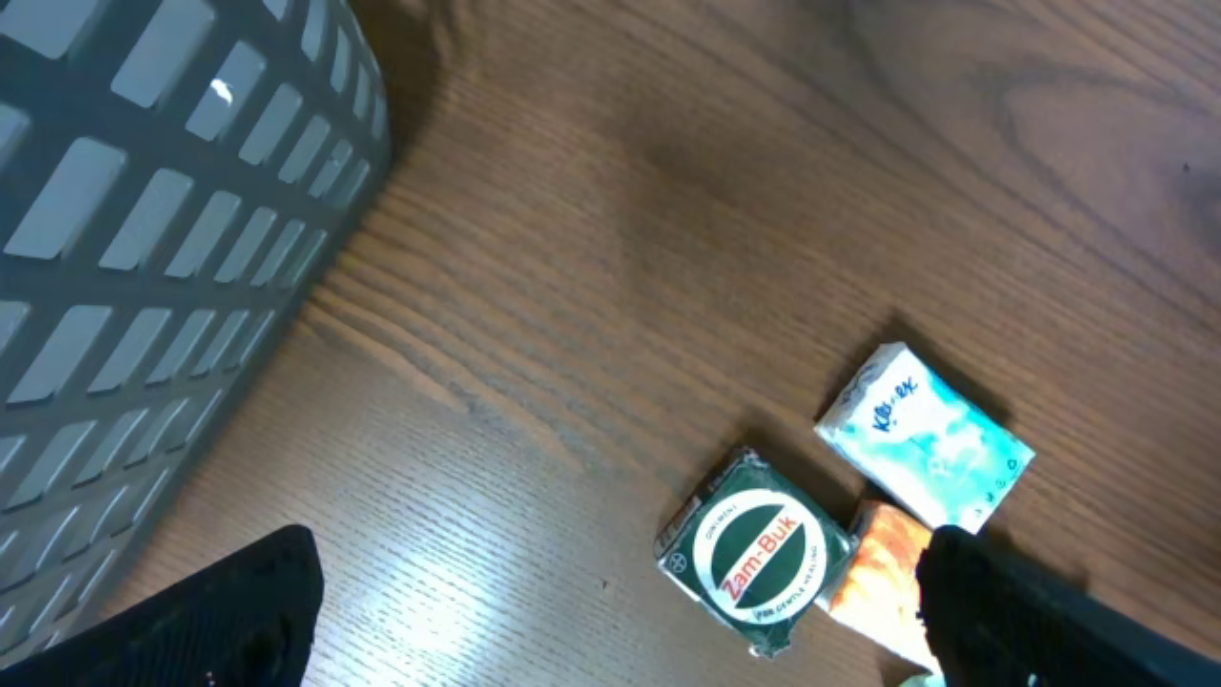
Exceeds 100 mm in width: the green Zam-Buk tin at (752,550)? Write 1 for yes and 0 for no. 0
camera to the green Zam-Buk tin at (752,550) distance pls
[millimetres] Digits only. 260
